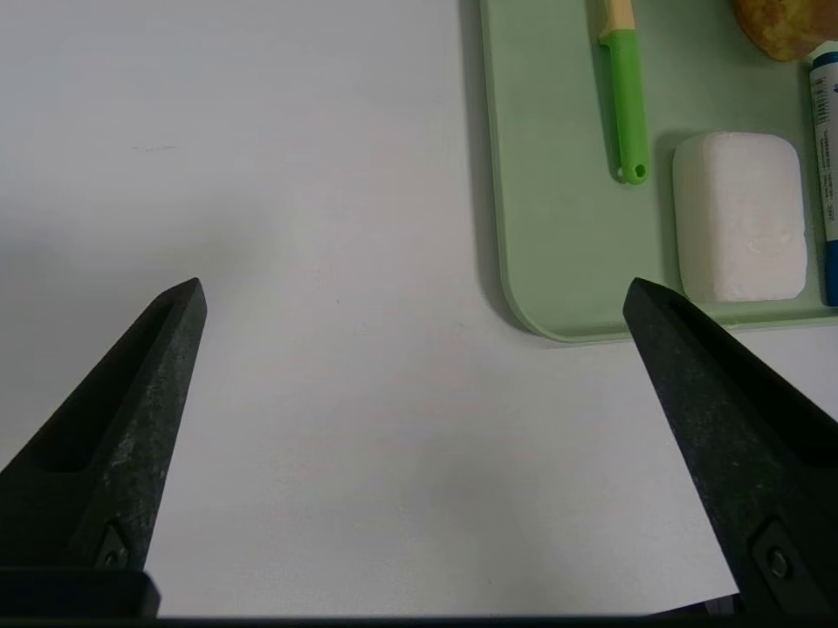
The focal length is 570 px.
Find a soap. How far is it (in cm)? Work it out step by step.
Pixel: (736, 168)
Endpoints: (734, 133), (745, 301)
Size in the image = √((745 - 734)² + (301 - 133)²) = 168 px
Physical size ≈ 8.5 cm
Distance = focal length × physical size / size in the image = 570 × 8.5 / 168 = 28.8 cm
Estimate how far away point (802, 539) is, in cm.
7.2
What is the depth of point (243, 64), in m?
0.246
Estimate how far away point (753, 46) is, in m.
0.320
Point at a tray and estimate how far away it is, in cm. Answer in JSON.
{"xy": [584, 225], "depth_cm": 28.5}
